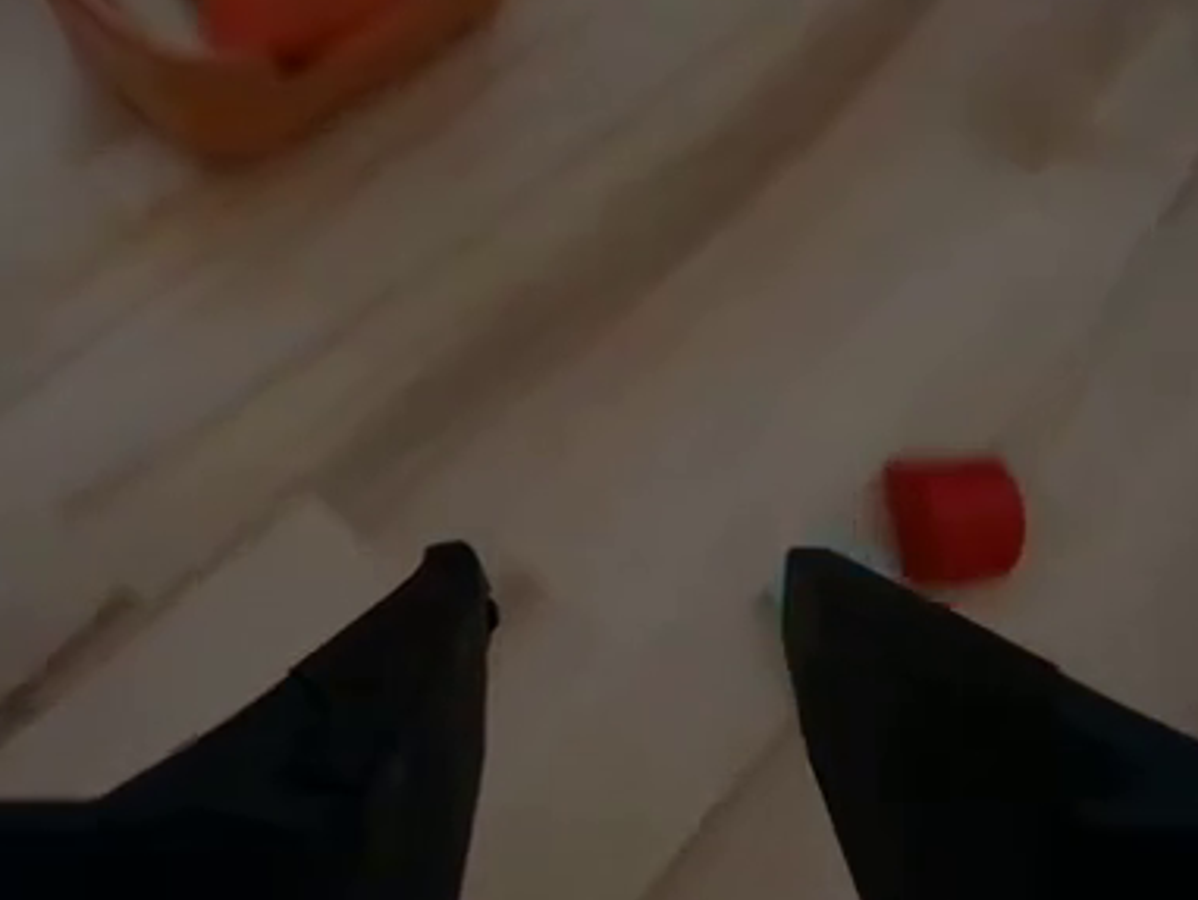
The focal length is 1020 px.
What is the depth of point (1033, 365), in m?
0.341
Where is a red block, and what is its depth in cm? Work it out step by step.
Pixel: (948, 515)
Edge pixels: (889, 524), (1024, 519)
Span in the image = √((1024 − 889)² + (524 − 519)²) = 135 px
Actual span ≈ 3.8 cm
Depth = focal length × actual span ÷ span in the image = 1020 × 3.8 ÷ 135 = 28.7 cm
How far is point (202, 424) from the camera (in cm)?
27.5
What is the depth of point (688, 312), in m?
0.321
